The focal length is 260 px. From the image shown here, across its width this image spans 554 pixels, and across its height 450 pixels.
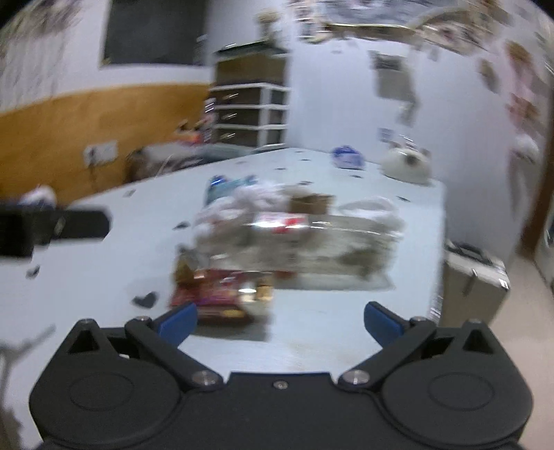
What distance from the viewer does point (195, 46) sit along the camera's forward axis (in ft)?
3.851

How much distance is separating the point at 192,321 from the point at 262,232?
15.4 cm

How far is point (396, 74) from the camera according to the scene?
2.580 feet

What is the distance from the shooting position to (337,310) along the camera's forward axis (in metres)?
0.247

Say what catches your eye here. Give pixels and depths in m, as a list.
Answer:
- pale suitcase (474, 280): 0.690 m

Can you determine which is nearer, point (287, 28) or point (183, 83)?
point (287, 28)

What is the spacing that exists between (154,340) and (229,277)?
16.7cm

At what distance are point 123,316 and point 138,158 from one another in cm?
103.8

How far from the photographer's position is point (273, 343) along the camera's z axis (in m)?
0.206

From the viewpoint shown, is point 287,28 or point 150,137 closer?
point 287,28

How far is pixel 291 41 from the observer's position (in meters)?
0.960

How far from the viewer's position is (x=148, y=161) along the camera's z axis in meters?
0.959

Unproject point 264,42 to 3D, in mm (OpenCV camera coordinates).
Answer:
(-78, -832, 848)

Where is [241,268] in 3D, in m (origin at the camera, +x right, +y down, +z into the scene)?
(-0.045, 0.030, 0.285)

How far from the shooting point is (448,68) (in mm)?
655

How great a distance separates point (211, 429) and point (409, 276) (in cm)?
31.7

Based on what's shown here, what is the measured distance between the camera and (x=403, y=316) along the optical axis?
0.238 metres

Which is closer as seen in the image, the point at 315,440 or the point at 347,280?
the point at 315,440
